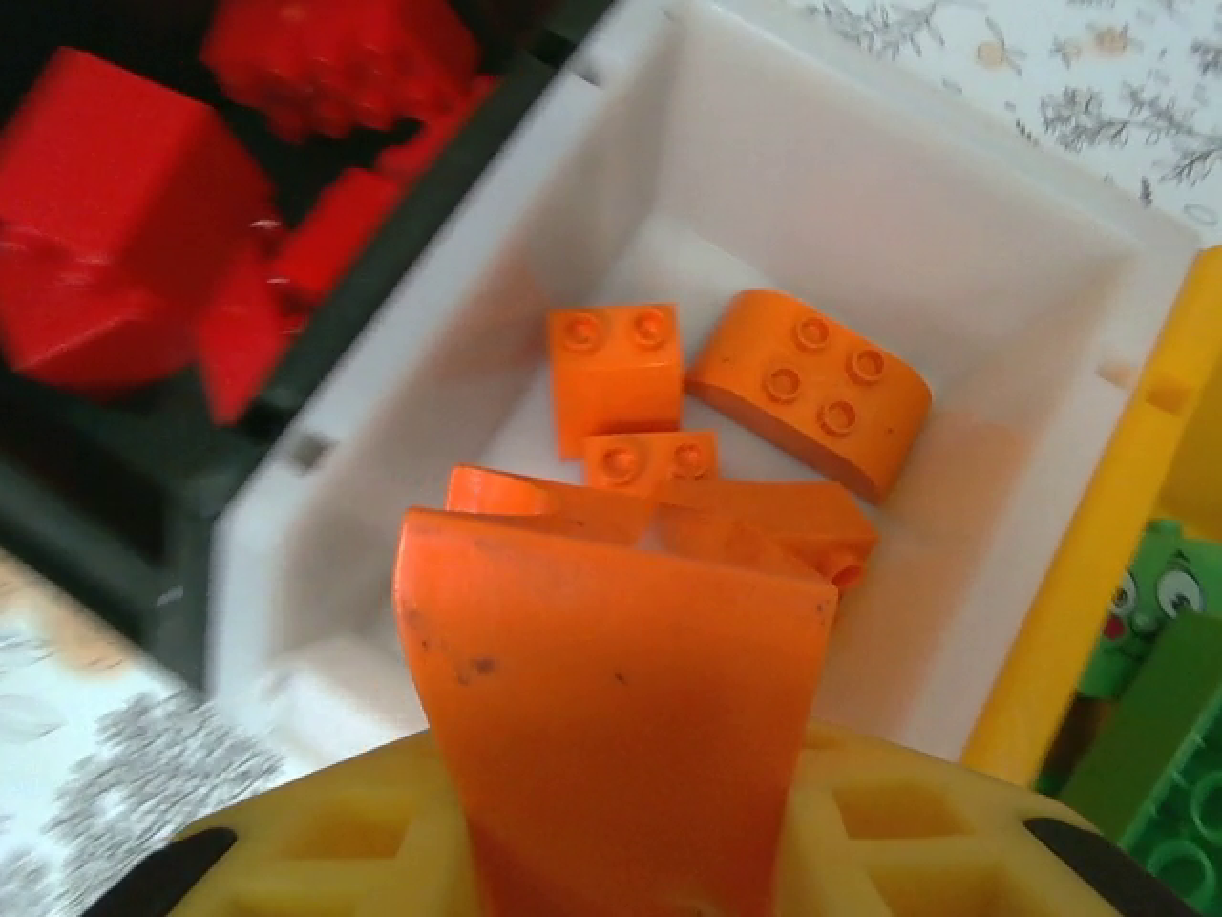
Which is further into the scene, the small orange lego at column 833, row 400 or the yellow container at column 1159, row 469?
the small orange lego
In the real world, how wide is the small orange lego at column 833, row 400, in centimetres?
3.4 cm
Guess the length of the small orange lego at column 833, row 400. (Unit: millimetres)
59 mm
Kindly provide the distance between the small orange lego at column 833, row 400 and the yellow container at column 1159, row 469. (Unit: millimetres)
72 mm
